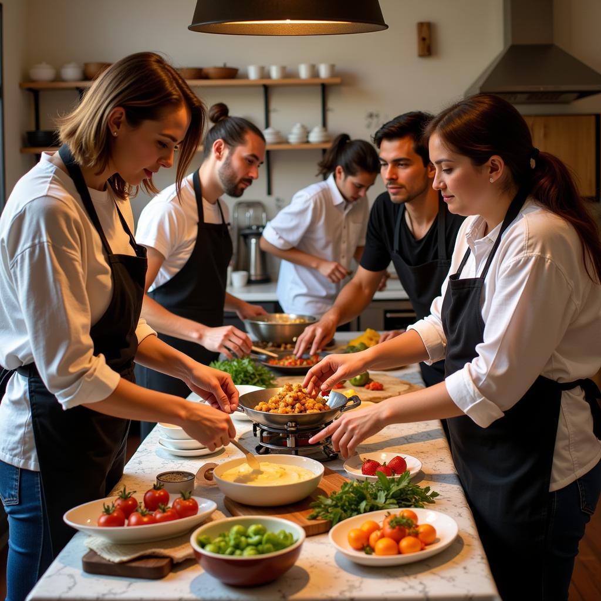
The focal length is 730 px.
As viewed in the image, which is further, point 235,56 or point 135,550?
point 235,56

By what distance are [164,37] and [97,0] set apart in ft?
1.83

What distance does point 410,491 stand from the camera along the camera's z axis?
1.57 meters

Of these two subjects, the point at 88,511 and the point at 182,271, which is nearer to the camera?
the point at 88,511

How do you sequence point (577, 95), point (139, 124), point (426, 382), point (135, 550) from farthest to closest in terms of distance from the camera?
point (577, 95), point (426, 382), point (139, 124), point (135, 550)

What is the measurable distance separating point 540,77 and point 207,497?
4191mm

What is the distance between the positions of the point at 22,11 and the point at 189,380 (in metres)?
4.42

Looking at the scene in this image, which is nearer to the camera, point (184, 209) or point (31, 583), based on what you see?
point (31, 583)

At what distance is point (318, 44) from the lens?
548 centimetres

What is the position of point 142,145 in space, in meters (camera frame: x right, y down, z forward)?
(-0.36, -0.35, 1.66)

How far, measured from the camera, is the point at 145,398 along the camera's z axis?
1.55m

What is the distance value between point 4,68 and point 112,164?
3.98m

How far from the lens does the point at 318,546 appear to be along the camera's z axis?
1.43 m

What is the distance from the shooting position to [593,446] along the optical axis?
1.72m

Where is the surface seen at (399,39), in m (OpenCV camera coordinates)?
(0.74, -1.96, 5.48)

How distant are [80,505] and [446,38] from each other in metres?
4.85

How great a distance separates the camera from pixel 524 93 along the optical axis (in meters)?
4.94

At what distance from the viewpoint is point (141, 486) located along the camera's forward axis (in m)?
1.74

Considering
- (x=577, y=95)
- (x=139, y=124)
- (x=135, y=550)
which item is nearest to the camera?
(x=135, y=550)

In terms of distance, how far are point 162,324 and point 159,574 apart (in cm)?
165

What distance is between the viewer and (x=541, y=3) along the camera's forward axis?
5.14 metres

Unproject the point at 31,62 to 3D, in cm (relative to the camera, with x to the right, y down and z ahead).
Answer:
(-202, -179, 550)

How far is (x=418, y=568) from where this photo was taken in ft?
4.39
